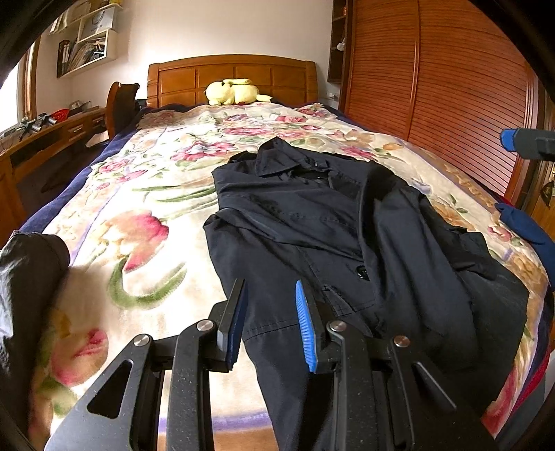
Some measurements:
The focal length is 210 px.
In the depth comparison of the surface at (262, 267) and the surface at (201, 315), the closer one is the surface at (201, 315).
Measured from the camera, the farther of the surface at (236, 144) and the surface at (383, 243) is the surface at (236, 144).
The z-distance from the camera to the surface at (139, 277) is 0.207 metres.
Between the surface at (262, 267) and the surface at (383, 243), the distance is 0.161 metres.
